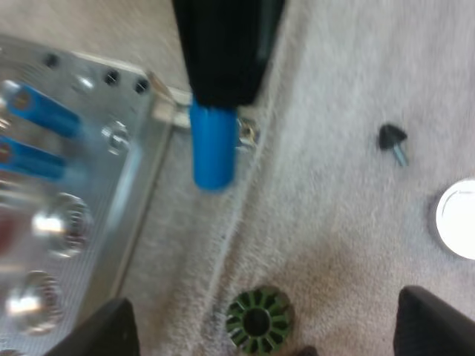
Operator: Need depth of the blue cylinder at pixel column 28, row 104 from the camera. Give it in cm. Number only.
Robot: 25.5
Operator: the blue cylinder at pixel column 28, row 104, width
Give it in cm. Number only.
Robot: 1.6
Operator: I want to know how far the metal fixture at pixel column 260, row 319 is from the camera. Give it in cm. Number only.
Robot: 28.5
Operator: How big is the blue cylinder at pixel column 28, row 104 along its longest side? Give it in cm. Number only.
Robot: 4.9
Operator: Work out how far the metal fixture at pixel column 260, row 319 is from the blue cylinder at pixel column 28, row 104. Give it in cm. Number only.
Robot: 18.6
